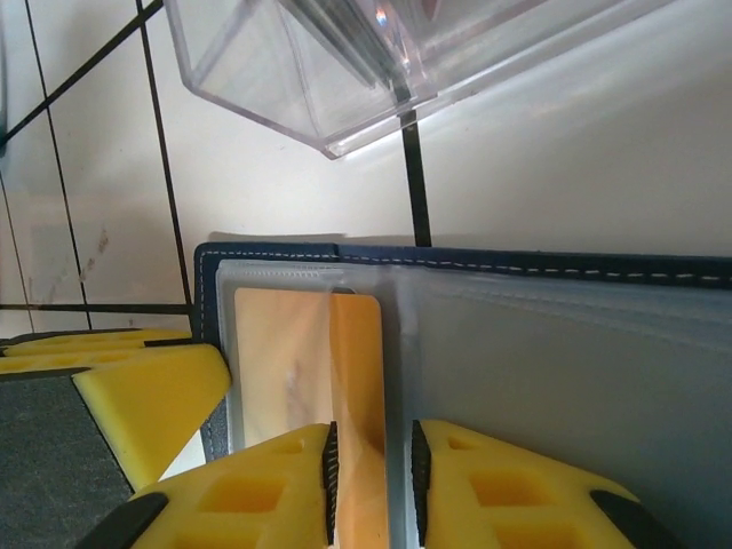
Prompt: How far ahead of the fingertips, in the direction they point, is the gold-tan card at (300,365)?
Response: 2.6 cm

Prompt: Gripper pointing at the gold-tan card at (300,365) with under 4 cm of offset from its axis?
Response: Yes

